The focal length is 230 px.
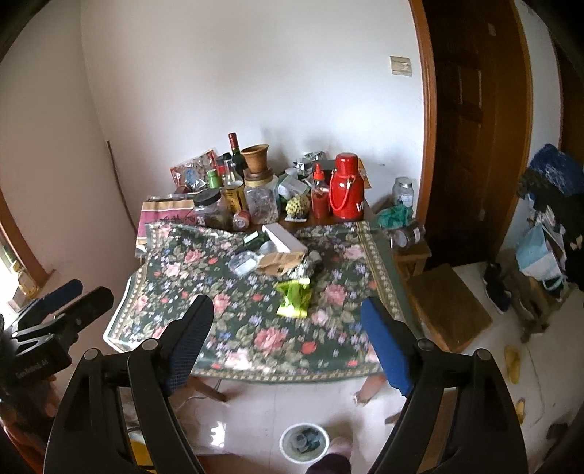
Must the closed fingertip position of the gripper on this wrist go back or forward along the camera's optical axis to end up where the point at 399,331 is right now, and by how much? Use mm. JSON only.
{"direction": "back", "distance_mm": 47}

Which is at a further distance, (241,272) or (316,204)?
(316,204)

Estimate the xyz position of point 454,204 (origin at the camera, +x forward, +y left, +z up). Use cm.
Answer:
(149.7, -143.3, 31.1)

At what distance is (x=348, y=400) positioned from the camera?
2.635 ft

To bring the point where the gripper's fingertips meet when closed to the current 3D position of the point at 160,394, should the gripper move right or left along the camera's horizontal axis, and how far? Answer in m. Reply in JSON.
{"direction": "left", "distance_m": 0.040}

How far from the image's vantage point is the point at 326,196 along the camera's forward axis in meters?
0.656

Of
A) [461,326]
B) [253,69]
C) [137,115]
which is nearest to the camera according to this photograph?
[461,326]

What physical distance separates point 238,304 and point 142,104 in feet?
3.137

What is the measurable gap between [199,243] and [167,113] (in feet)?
2.012

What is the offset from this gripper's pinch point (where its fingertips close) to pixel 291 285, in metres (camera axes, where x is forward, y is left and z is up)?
(0.346, -0.012, -0.058)

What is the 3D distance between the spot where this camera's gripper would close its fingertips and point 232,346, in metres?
0.330

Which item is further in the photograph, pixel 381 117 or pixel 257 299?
pixel 381 117

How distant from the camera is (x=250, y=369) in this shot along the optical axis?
0.366 m

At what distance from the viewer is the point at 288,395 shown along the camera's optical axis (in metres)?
0.873

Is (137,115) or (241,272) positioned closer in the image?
(241,272)

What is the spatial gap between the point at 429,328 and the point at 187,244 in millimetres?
838

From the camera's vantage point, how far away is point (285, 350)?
0.374m

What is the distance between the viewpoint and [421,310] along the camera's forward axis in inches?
25.37

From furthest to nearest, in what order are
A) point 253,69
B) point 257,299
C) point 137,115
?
1. point 137,115
2. point 253,69
3. point 257,299

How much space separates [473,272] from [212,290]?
1.640 meters

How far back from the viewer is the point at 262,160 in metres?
0.619

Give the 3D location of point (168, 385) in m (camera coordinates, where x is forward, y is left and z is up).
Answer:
(0.060, 0.042, -0.051)

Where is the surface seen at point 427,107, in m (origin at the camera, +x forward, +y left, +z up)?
(0.668, -0.589, 0.553)

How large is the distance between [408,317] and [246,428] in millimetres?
910

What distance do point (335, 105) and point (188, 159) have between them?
0.667 meters

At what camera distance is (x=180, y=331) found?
0.265 feet

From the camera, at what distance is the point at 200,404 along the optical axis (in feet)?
2.799
